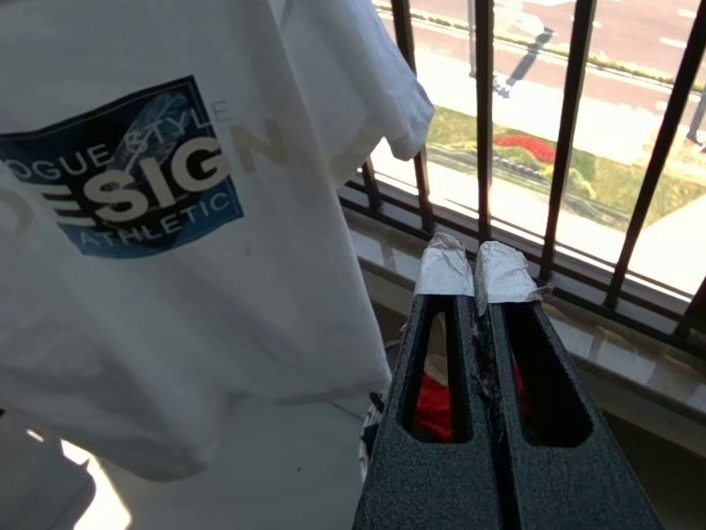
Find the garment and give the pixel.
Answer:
(99, 222)

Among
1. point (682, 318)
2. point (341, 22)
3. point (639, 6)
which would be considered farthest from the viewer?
point (682, 318)

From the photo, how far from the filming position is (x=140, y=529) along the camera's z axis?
1294mm

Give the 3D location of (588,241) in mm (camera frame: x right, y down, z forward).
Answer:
(411, -42, 1026)

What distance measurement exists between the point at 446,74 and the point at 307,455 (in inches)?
33.55

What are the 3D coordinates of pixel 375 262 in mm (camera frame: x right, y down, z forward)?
(50, -6, 1304)

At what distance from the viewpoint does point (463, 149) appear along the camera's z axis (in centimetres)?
105.0

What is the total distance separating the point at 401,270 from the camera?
127.0cm

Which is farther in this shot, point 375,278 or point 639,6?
point 375,278

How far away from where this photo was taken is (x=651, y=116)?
29.90 inches

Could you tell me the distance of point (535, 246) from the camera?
3.619 ft

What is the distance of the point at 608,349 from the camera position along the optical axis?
1.082m

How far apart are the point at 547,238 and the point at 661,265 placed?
19.8 cm

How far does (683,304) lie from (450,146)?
19.55 inches

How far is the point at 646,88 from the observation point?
732mm

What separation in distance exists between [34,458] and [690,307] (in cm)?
142.1

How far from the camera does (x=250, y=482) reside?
1.315 metres

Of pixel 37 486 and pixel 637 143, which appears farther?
pixel 37 486
